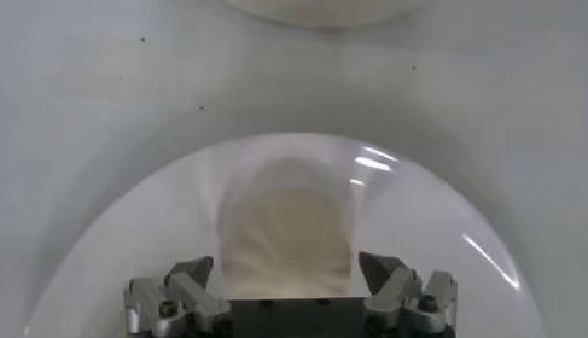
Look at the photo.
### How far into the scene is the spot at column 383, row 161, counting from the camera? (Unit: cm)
25.6 centimeters

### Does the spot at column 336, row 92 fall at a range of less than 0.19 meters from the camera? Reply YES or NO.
NO

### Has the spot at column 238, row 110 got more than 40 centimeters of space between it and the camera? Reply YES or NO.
NO

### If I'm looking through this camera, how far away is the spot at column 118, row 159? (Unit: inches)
9.9 inches

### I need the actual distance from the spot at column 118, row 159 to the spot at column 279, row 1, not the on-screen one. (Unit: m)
0.153 meters

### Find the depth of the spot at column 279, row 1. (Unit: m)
0.278 meters

